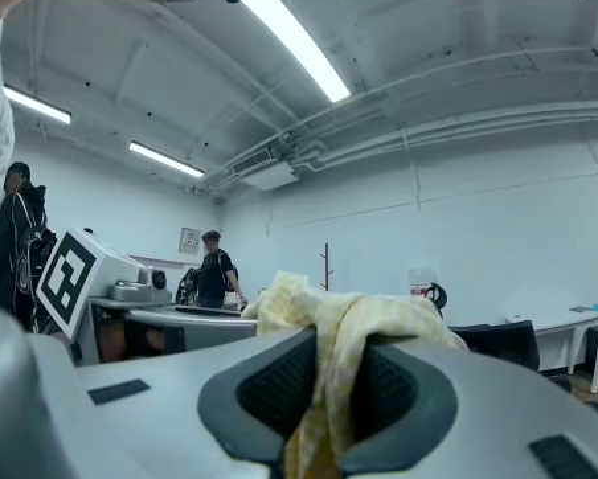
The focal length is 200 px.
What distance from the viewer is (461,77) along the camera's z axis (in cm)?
146.5

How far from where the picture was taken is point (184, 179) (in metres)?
3.871

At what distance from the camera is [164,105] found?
2270 millimetres

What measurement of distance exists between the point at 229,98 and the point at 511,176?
3524 mm

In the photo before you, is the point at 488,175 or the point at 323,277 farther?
the point at 323,277

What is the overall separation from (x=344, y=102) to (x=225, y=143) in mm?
2236

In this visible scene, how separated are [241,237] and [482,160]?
4.174 m

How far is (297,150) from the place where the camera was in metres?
2.697

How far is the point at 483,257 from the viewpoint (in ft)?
4.950

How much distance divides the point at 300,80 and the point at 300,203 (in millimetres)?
1797

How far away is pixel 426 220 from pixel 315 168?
1604 mm

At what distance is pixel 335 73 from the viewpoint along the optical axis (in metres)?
1.246

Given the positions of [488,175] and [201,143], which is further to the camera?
[201,143]

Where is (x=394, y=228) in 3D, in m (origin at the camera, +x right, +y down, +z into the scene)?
(1.127, -0.123, 2.185)

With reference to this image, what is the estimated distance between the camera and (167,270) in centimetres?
380.0

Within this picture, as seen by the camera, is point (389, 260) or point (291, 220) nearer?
point (389, 260)

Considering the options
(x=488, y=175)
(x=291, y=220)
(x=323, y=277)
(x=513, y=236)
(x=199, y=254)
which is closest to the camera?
(x=513, y=236)

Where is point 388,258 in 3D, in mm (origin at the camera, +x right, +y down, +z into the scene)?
(1032, 238, 2184)

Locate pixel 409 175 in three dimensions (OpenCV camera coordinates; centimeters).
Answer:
(134.7, -79.1, 214.5)

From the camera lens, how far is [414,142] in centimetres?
177.7

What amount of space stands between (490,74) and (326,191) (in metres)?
2.601

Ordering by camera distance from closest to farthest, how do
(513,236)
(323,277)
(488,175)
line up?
(513,236) → (488,175) → (323,277)

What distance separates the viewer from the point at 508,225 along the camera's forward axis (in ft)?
4.467
